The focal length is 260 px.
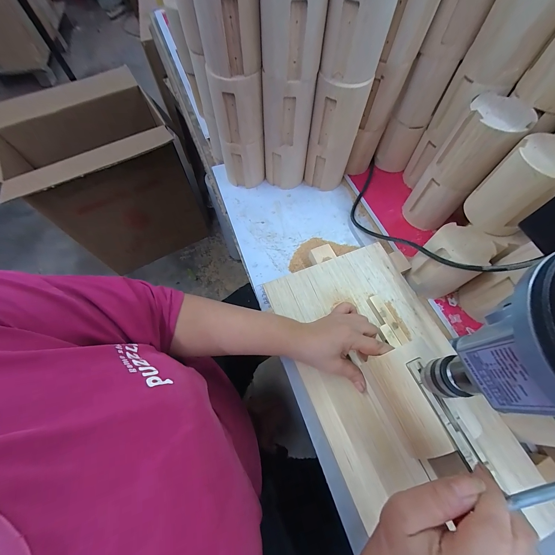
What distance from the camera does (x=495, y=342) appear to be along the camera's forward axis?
0.150 meters

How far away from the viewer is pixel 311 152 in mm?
469

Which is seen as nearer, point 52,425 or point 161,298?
point 52,425

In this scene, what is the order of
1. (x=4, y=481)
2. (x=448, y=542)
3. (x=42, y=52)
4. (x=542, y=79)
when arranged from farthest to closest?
(x=42, y=52) → (x=542, y=79) → (x=448, y=542) → (x=4, y=481)

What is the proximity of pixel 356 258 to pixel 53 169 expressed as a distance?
2.858 feet

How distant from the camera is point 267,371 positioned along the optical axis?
997 mm

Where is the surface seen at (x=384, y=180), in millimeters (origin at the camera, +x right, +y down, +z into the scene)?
(229, -208, 552)

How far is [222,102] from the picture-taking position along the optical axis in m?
0.395

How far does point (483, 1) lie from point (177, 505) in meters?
0.617

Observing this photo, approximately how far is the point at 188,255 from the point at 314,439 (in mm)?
1082

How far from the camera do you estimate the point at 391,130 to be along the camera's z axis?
50.6 cm

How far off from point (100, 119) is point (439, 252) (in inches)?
42.39

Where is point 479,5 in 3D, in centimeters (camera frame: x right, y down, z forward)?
(25.9, -34.7, 33.0)

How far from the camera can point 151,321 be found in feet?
0.924

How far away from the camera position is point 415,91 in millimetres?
435

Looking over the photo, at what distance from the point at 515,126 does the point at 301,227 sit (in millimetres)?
315

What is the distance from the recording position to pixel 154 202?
3.074 feet

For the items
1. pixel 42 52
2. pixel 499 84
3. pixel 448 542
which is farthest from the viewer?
pixel 42 52

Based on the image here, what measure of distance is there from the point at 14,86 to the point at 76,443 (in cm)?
268.2

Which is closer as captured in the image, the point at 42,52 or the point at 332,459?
the point at 332,459

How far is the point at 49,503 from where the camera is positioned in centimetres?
12.5

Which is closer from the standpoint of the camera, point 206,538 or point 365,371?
point 206,538

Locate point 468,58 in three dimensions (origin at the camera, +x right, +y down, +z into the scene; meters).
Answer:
(0.273, -0.313, 0.369)
